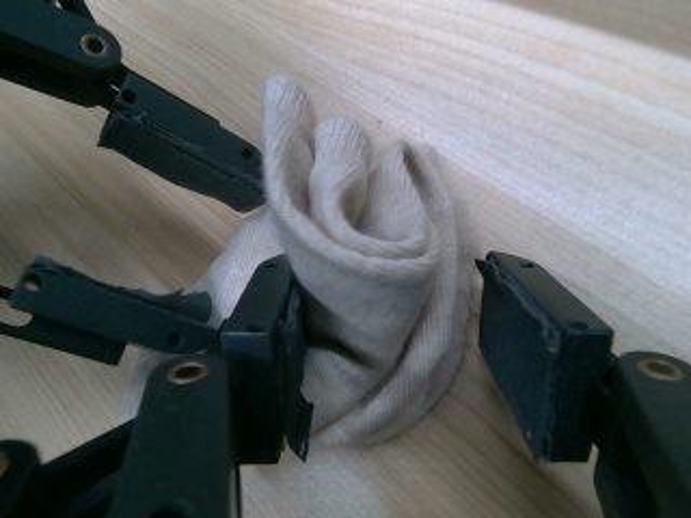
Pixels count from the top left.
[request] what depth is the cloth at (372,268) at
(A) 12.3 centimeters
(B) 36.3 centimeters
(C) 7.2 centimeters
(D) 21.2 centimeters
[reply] (C)
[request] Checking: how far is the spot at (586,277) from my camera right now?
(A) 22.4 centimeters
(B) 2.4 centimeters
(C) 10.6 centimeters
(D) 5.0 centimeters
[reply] (C)
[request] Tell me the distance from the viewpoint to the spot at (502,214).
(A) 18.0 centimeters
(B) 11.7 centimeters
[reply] (B)
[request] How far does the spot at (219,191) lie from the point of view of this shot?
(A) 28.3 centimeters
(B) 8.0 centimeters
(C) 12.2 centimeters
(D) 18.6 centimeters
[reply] (C)
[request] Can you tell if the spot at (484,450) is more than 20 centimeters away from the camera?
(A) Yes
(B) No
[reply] (B)
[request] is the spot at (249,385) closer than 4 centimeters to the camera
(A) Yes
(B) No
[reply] (B)
